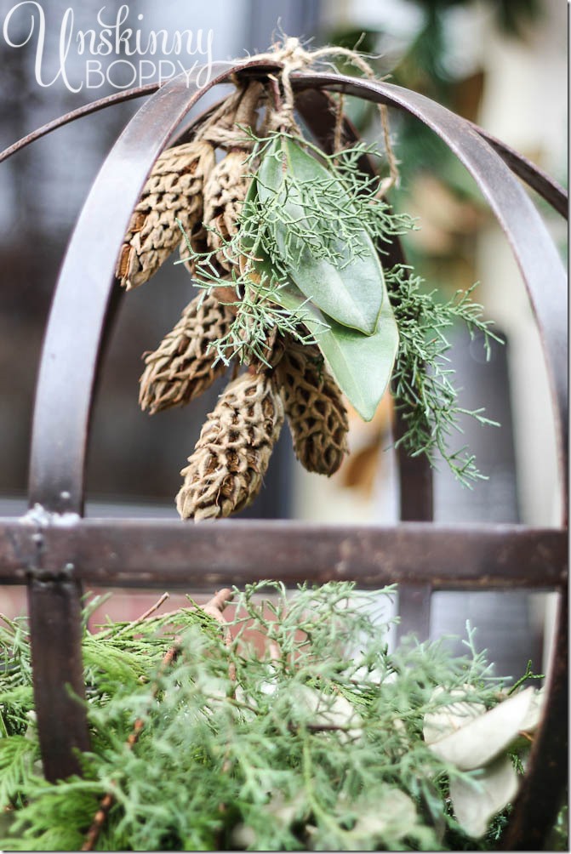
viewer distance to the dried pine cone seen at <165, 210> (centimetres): 57
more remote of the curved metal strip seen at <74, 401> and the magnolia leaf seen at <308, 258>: magnolia leaf
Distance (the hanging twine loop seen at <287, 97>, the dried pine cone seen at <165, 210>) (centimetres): 9
